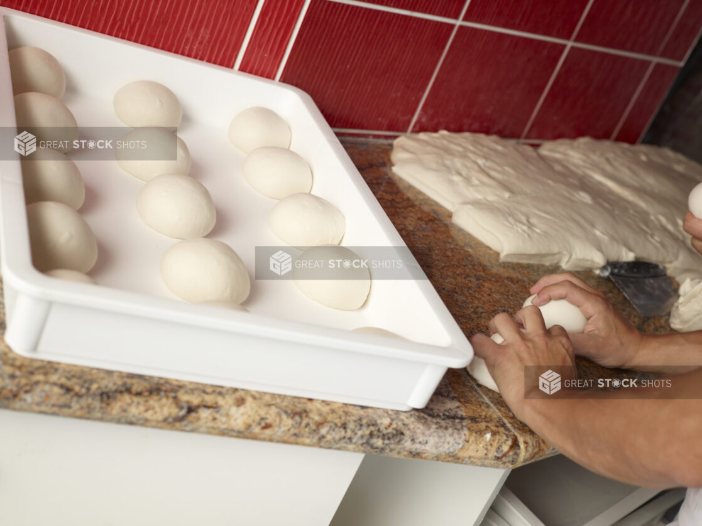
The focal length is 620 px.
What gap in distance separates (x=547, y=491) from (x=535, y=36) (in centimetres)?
127

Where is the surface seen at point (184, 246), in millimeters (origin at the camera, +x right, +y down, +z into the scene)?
(-239, -23, 887)

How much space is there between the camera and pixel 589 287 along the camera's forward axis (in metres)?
1.17

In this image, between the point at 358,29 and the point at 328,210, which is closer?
the point at 328,210

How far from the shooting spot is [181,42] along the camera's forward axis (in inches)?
51.5

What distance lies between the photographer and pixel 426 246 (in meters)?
1.33

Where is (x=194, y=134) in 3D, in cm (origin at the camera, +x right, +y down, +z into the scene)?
(-32, -27, 128)

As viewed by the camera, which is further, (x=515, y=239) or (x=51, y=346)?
(x=515, y=239)

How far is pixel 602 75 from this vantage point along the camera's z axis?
7.01 feet

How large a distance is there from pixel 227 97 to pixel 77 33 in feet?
1.01

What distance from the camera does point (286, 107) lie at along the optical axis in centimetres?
139

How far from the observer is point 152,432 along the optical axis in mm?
758

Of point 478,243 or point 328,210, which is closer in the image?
point 328,210

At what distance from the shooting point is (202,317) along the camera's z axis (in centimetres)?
67

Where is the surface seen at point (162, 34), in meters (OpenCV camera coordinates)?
(-0.39, -0.47, 1.28)

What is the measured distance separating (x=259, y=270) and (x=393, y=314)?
0.23 m

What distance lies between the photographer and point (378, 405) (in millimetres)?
844

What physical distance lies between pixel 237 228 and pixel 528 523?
0.79 meters

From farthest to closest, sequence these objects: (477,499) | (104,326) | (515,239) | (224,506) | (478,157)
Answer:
1. (478,157)
2. (515,239)
3. (477,499)
4. (224,506)
5. (104,326)

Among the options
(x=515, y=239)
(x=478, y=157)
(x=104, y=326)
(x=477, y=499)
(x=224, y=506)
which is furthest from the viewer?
(x=478, y=157)

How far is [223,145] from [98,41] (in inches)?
11.8

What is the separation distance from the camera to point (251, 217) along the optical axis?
3.69 feet

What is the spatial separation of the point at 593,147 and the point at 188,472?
182 centimetres
